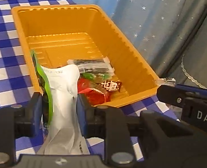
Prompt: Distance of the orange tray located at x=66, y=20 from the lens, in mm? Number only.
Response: 457

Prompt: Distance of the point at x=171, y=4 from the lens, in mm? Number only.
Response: 1073

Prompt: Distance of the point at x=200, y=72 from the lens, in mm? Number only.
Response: 1185

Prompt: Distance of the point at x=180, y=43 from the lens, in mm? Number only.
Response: 1301

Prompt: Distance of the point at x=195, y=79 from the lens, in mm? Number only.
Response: 1226

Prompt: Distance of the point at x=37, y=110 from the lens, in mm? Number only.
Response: 109

